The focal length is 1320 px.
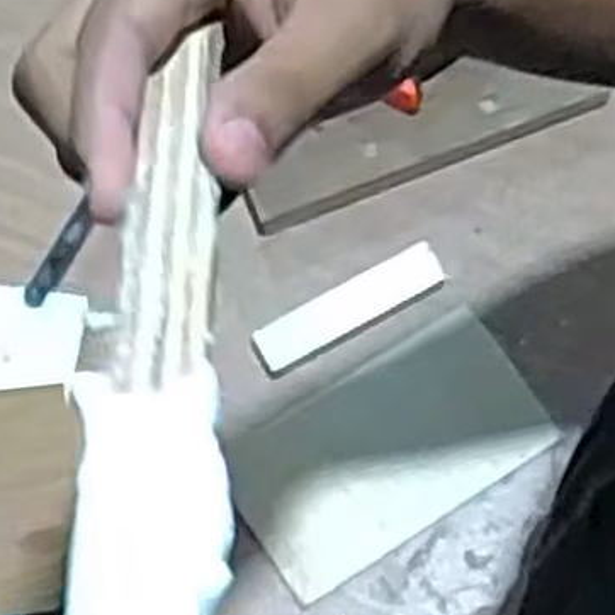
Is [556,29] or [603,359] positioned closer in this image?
[556,29]

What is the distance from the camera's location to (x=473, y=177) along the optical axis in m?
0.81

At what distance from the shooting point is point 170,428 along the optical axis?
24.9 centimetres

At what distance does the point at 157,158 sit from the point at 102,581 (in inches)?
4.49

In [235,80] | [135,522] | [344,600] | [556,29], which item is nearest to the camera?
[135,522]

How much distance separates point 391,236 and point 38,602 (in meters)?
0.30

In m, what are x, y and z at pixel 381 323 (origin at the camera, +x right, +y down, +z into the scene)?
(0.044, 0.010, 0.784)

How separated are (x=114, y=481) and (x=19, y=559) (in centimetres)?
51.9

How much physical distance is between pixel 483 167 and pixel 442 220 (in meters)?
0.04

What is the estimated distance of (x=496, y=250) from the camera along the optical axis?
2.621 feet

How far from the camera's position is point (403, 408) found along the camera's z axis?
0.77 metres

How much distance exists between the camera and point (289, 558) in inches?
29.08

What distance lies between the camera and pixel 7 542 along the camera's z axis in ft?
2.42

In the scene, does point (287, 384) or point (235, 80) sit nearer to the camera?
point (235, 80)

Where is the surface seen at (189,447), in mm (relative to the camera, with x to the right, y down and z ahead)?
(-22, 26, 246)

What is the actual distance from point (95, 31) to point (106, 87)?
14 mm

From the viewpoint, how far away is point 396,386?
0.77m

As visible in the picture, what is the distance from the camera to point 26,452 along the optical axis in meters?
0.76

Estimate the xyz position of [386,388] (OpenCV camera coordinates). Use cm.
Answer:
(4.7, 4.8, 77.3)

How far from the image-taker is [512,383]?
773 millimetres

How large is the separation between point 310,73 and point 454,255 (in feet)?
1.60

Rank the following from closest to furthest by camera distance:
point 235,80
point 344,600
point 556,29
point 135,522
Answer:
point 135,522 → point 235,80 → point 556,29 → point 344,600
